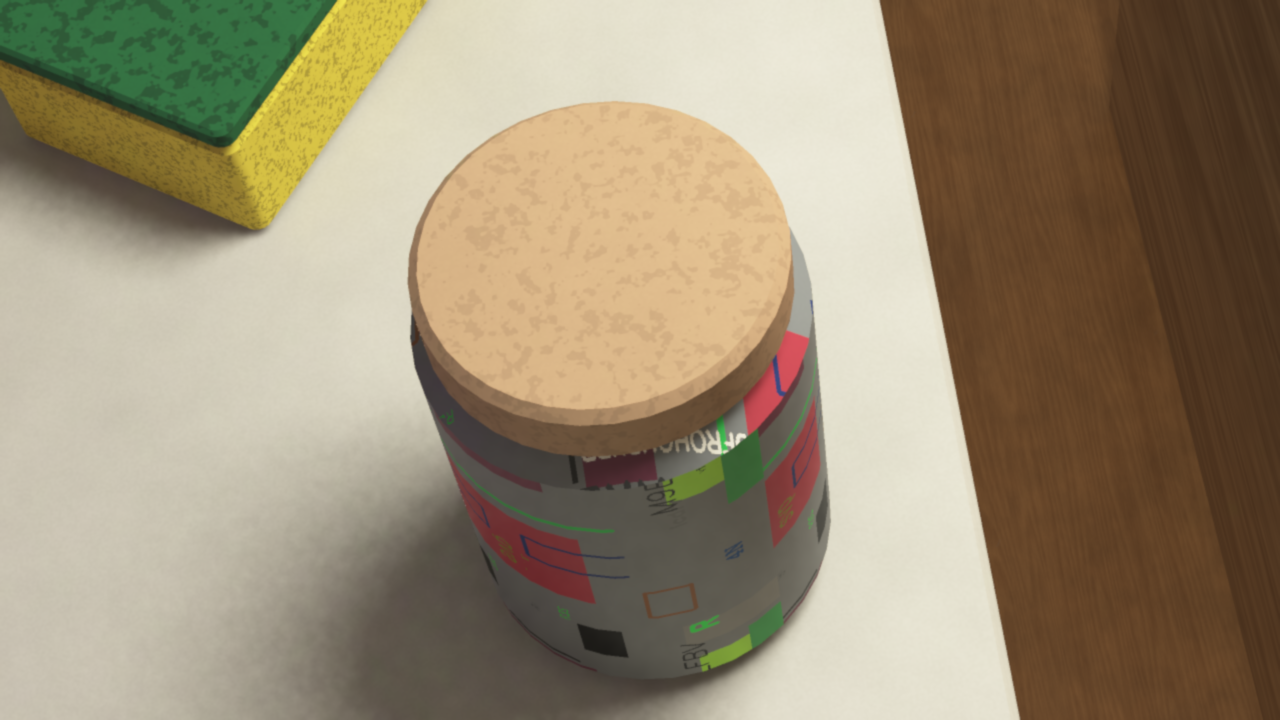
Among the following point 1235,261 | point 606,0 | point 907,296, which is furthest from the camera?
point 1235,261

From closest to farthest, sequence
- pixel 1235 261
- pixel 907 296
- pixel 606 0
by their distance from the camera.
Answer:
pixel 907 296 < pixel 606 0 < pixel 1235 261

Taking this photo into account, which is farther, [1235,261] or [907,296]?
[1235,261]

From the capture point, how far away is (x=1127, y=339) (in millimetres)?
1619

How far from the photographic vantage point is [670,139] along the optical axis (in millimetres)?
434

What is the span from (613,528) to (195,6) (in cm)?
18.8

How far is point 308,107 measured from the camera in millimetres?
562

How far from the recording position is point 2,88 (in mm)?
571

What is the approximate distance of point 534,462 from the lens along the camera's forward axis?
0.424m

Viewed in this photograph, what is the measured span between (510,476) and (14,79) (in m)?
0.201

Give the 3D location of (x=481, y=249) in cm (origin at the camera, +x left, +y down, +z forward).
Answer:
(2.8, -1.9, 42.7)

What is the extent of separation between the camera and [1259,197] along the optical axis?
1283mm

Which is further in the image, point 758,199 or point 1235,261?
point 1235,261

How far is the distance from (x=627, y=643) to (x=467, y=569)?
2.08 inches

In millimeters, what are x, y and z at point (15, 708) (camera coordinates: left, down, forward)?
(132, 73, 511)

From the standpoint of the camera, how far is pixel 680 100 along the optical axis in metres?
0.574

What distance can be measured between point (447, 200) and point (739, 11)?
173 mm

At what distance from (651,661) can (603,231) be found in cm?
10.2

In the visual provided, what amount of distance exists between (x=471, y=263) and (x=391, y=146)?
0.157 m

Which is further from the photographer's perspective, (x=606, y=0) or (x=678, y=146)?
(x=606, y=0)

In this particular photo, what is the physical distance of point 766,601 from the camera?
481mm

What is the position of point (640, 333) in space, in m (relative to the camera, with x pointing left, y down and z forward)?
(0.000, -0.005, 0.414)

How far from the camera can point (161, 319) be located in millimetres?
558
